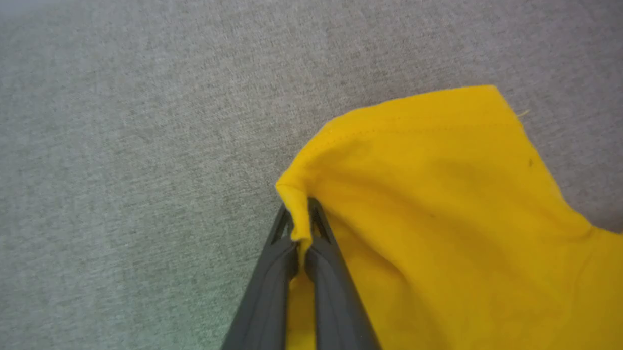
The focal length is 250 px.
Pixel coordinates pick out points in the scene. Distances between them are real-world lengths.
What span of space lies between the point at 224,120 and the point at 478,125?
0.113m

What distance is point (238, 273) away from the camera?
0.102 m

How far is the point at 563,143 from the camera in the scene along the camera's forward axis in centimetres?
10.6

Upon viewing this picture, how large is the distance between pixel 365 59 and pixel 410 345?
0.121 m

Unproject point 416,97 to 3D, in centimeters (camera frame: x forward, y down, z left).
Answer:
(11.0, -3.5, -4.7)

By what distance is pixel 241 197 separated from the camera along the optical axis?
0.106 metres

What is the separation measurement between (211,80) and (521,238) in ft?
0.494

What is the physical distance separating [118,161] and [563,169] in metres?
0.200

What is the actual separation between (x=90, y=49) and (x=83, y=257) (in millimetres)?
105

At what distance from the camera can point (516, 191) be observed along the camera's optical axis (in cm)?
10.2

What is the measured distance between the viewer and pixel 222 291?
10.2 centimetres

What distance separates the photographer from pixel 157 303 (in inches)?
4.06

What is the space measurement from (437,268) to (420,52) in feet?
0.314

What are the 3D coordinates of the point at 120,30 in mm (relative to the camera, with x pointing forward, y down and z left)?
(121, -75, 99)

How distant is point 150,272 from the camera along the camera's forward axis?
0.105 meters

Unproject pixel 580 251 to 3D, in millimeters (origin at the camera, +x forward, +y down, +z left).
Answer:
(98, 32, -113)

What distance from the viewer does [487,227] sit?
98 millimetres

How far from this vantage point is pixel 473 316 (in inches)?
3.71
